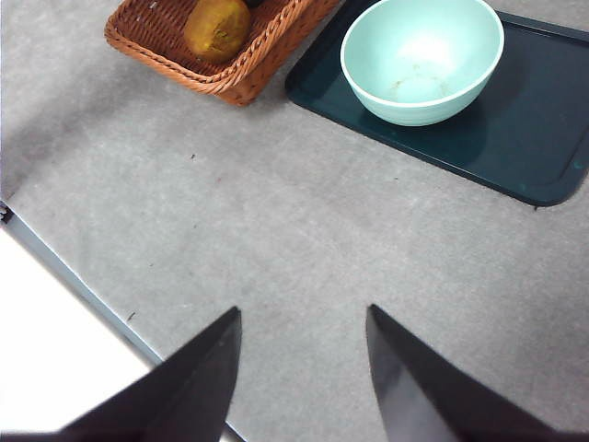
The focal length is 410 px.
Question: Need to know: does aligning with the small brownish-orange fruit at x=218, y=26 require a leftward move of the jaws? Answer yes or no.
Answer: Yes

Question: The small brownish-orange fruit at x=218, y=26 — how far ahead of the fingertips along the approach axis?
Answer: Roughly 342 millimeters ahead of the tips.

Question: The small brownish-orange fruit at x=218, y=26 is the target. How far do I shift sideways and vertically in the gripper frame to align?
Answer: Go 81 millimeters left and 101 millimeters up.

